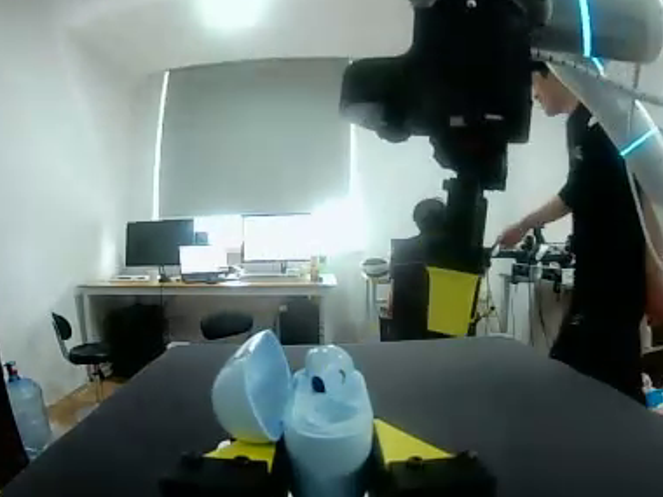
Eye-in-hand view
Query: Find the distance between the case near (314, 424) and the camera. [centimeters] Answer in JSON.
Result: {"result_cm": 9.8}
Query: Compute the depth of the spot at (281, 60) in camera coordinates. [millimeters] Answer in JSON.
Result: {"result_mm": 2718}
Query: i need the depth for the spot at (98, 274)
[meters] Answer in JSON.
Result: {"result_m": 2.243}
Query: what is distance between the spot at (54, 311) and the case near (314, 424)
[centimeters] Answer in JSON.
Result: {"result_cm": 237.6}
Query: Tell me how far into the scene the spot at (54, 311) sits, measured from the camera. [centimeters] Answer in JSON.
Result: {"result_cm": 175.2}
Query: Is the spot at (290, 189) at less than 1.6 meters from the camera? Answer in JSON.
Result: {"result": false}
